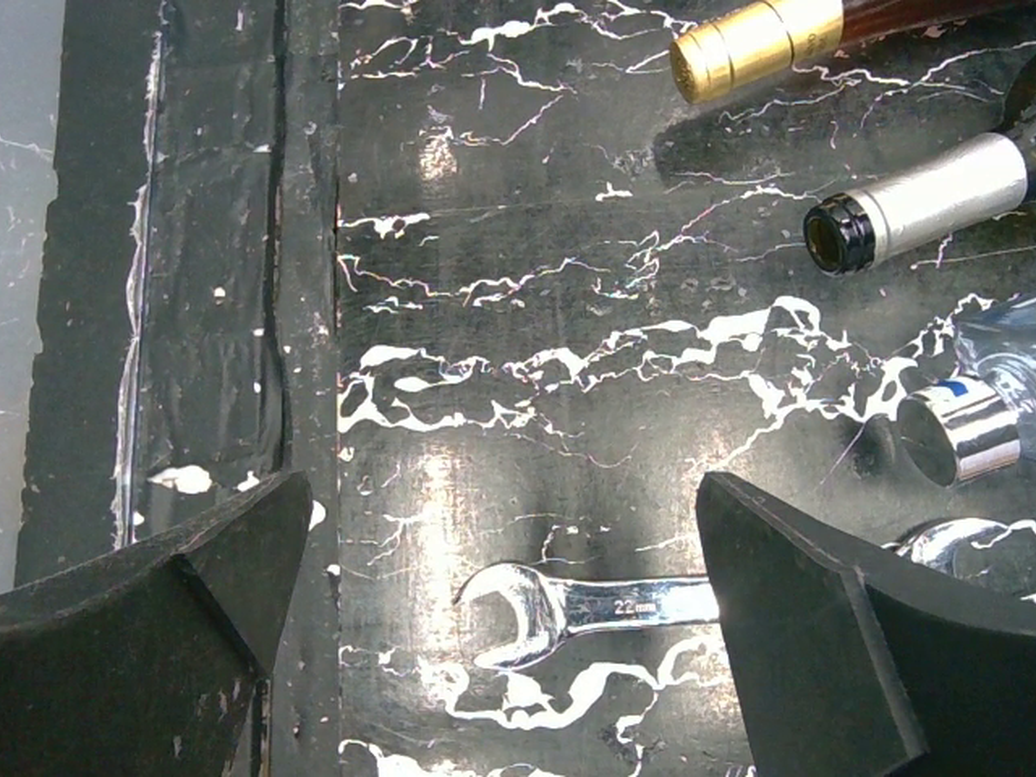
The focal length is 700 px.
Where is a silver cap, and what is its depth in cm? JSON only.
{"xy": [955, 420], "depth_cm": 22.6}
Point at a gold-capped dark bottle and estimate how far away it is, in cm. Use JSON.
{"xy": [774, 33], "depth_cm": 27.6}
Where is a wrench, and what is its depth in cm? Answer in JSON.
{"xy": [564, 607], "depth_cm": 29.2}
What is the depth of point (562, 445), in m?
0.306
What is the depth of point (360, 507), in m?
0.313
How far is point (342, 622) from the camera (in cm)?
30.5
